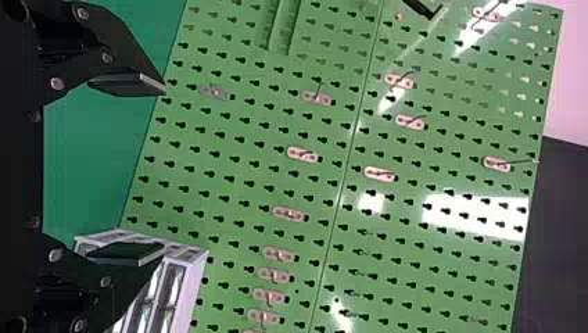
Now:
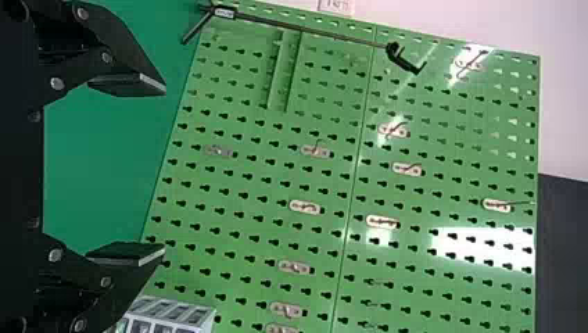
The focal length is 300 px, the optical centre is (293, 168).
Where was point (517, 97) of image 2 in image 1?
[533, 53]
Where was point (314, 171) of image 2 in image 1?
[313, 118]
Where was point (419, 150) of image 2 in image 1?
[424, 103]
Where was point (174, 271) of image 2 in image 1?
[167, 211]
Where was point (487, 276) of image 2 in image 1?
[479, 233]
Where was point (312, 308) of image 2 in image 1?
[304, 254]
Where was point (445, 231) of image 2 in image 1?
[443, 187]
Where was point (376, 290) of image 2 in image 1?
[369, 240]
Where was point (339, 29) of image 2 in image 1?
out of view
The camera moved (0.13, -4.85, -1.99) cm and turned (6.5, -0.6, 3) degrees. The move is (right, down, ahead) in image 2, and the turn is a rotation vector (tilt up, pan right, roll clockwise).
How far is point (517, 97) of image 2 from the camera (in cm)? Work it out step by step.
In image 1: (533, 53)
Lens distortion: small
With the camera's turn undone = (533, 53) rotated by (-6.5, 0.6, -3) degrees = (524, 78)
Shift in y = 78 − 97 = -19 px
Pixels from centre = 78 − 168 = -90 px
Depth = (focal length × move down − pixels from centre × move ahead) ÷ shift = (300 × (-4.85) − (-90) × (-1.99)) ÷ (-19) = (-1455 − 179.1) ÷ (-19) = -1634.1 ÷ (-19) = 86.0 cm
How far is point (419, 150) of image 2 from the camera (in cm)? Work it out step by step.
In image 1: (424, 103)
Lens distortion: small
With the camera's turn undone = (424, 103) rotated by (-6.5, 0.6, -3) degrees = (423, 131)
Shift in y = 131 − 150 = -19 px
Pixels from centre = 131 − 168 = -37 px
Depth = (focal length × move down − pixels from centre × move ahead) ÷ shift = (300 × (-4.85) − (-37) × (-1.99)) ÷ (-19) = (-1455 − 73.63) ÷ (-19) = -1528.63 ÷ (-19) = 80.5 cm
